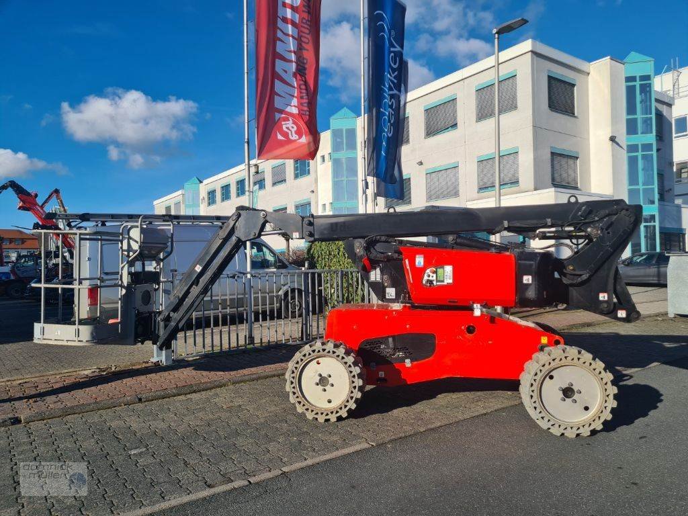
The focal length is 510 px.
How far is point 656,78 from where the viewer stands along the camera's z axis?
43.9 metres

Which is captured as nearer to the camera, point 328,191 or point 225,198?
point 328,191

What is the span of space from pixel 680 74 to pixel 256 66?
4443 cm

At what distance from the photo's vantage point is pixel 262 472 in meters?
4.16

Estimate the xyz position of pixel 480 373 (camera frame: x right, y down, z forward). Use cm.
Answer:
(145, 122, 545)

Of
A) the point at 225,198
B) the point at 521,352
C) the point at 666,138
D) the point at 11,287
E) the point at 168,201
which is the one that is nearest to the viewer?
the point at 521,352

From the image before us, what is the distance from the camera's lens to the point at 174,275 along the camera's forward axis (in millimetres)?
8219

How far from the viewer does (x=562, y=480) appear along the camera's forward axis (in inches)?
155

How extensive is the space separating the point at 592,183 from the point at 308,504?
2866 cm

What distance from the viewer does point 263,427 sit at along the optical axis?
5250mm

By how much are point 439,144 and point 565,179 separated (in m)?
7.21

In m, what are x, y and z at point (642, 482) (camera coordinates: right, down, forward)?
(2.25, 1.70, 3.87)

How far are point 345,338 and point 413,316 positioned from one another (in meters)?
0.80

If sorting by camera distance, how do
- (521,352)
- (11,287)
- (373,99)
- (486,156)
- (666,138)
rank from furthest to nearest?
(666,138)
(486,156)
(11,287)
(373,99)
(521,352)

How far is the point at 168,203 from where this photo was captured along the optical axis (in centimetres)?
6512

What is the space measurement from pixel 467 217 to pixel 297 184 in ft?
124

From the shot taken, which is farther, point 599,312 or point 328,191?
point 328,191

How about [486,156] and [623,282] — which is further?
[486,156]

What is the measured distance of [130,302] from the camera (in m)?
6.56

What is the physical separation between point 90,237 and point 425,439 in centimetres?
505

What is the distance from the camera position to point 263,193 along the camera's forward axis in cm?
4697

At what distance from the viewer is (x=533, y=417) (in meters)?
4.91

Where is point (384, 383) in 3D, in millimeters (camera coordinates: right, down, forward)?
(447, 1386, 5648)
